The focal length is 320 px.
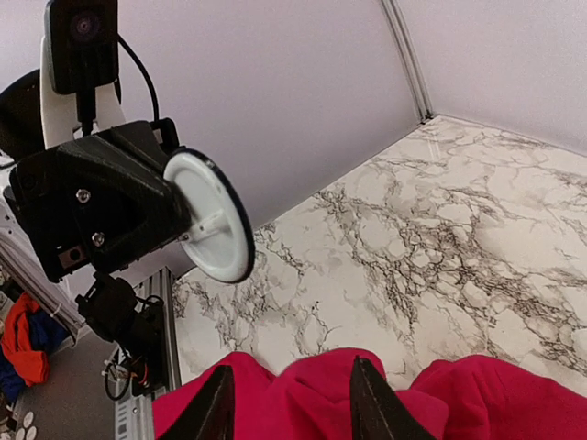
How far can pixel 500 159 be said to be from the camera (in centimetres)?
44.7

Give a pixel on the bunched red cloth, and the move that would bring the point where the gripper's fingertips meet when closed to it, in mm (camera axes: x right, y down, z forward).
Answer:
[459,403], offset (131, 90, 93)

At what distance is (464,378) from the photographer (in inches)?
7.83

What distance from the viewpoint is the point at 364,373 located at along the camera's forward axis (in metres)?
0.083

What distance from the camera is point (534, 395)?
177 mm

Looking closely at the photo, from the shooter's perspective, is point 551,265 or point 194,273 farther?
point 194,273

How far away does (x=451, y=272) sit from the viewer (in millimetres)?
340

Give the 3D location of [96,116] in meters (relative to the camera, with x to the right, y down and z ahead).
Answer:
(-0.102, -0.054, 0.143)

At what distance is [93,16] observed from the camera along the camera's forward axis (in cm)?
10.7

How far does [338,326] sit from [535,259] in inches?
9.95

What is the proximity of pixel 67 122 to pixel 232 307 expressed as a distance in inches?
15.30

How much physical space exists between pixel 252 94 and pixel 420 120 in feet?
1.464

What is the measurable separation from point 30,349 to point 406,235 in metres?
0.859

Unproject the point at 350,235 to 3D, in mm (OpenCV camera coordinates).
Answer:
(101, 27, 484)

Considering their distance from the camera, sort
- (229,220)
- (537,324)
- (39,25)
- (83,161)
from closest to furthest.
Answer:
(229,220) < (83,161) < (537,324) < (39,25)

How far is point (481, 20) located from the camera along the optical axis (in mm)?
420

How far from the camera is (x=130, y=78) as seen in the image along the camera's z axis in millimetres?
494

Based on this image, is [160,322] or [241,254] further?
[160,322]
